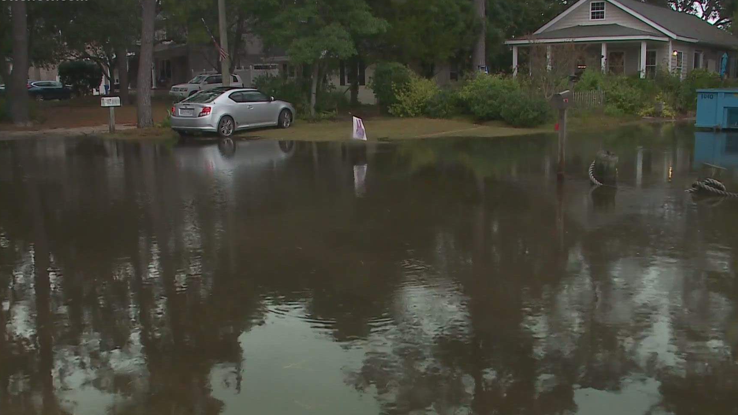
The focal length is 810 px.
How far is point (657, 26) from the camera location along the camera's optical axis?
1483 inches

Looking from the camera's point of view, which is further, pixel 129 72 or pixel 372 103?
pixel 129 72

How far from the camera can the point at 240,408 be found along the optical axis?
15.6 ft

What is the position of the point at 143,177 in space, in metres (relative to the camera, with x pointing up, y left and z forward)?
(0.52, 3.97, 14.18)

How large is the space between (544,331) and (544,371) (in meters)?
0.79

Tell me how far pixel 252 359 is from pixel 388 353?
95 cm

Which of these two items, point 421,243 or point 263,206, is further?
point 263,206

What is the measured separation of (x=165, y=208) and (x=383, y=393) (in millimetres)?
6752

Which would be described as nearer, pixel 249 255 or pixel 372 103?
pixel 249 255

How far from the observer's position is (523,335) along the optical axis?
598 cm

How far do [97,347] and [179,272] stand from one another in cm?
204

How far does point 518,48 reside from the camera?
40515 mm

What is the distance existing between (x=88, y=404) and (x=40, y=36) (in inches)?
1405

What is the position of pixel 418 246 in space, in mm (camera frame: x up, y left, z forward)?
(-422, -536, 8798)

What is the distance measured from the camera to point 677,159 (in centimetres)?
1655

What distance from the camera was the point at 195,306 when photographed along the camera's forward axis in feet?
22.0

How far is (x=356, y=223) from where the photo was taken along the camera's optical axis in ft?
32.9

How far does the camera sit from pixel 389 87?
1170 inches

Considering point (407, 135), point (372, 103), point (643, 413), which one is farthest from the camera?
point (372, 103)

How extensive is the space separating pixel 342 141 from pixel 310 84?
861cm

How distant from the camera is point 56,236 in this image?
940 centimetres

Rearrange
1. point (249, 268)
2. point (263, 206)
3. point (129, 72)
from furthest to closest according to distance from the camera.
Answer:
1. point (129, 72)
2. point (263, 206)
3. point (249, 268)

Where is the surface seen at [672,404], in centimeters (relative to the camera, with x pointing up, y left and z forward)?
(-117, -180, 480)
